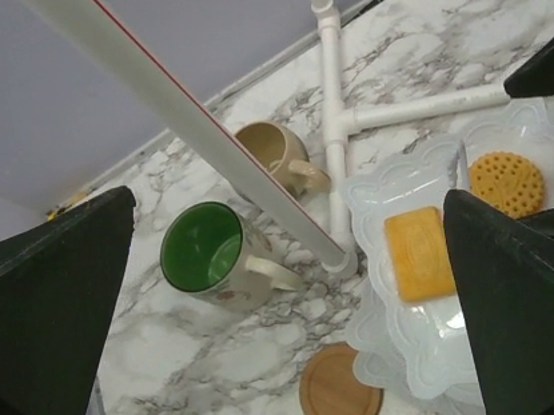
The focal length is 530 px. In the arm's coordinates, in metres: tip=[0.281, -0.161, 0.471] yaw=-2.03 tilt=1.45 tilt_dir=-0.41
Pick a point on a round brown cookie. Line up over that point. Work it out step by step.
Round brown cookie: pixel (507, 180)
Spot straight below the gripper: (413, 336)
Offset right in the image ≈ 0.070 m
Offset up in the image ≈ 0.085 m
Image right, in the arm's axes = (cos(yaw), sin(yaw)) = (cos(-2.03), sin(-2.03)) = (-0.443, -0.896)
Image up, in the arm's axes = (-sin(yaw), cos(yaw)) = (0.896, -0.443)
Move = offset right × image right + offset up × image up = 0.070 × (-0.443, -0.896) + 0.085 × (0.896, -0.443) = (0.045, -0.100) m
Goal = tip + move = (0.281, -0.161) + (0.045, -0.100) = (0.326, -0.261) m
Length of the move = √(0.045² + (-0.100)²) = 0.110 m
Lined up to begin with (within 0.02 m)? 0.110 ≥ 0.02, so no
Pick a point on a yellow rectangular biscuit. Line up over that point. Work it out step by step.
Yellow rectangular biscuit: pixel (415, 232)
Spot straight below the gripper: (413, 336)
Offset right in the image ≈ 0.009 m
Offset up in the image ≈ 0.061 m
Image right, in the arm's axes = (cos(yaw), sin(yaw)) = (cos(-2.03), sin(-2.03)) = (-0.443, -0.896)
Image up, in the arm's axes = (-sin(yaw), cos(yaw)) = (0.896, -0.443)
Move = offset right × image right + offset up × image up = 0.009 × (-0.443, -0.896) + 0.061 × (0.896, -0.443) = (0.051, -0.035) m
Goal = tip + move = (0.281, -0.161) + (0.051, -0.035) = (0.332, -0.196) m
Length of the move = √(0.051² + (-0.035)²) = 0.062 m
Lined up to begin with (within 0.02 m)? 0.062 ≥ 0.02, so no
